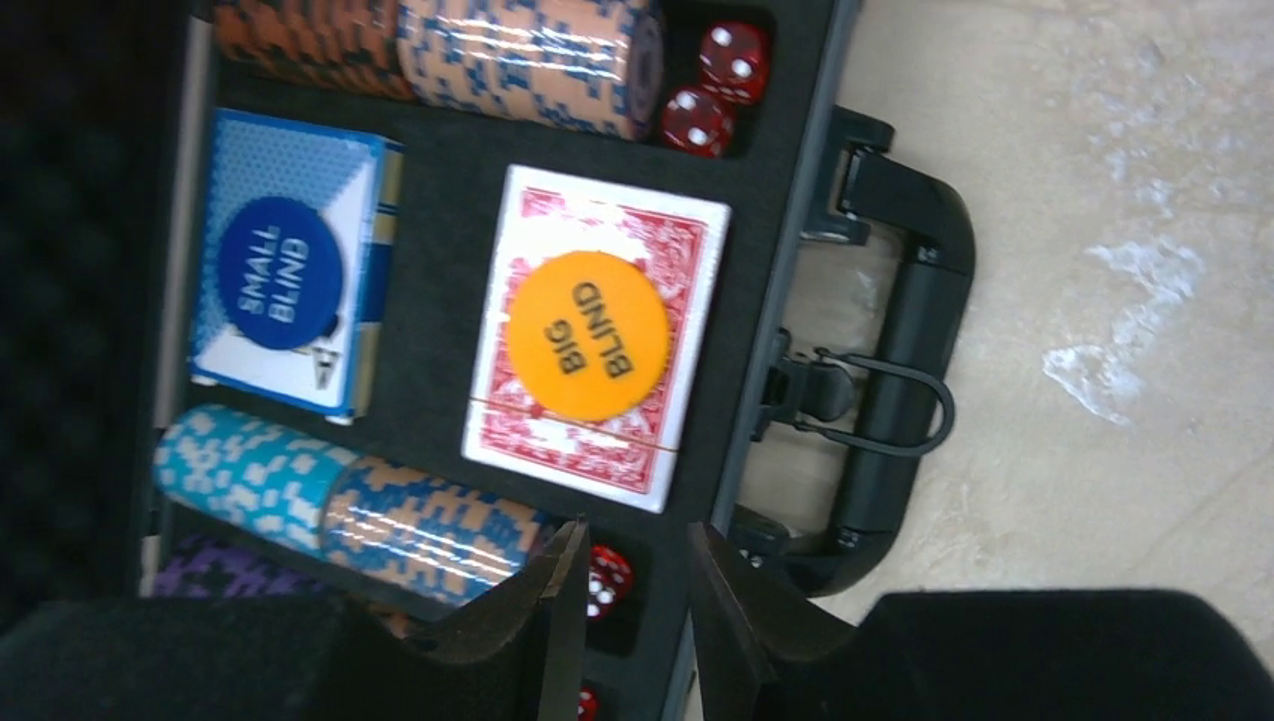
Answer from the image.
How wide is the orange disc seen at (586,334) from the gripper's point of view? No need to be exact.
5 centimeters

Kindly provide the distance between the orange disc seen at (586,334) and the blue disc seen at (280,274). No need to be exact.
10 centimeters

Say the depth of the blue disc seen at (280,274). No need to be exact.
21 centimeters

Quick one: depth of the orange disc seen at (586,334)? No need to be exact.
19 centimeters

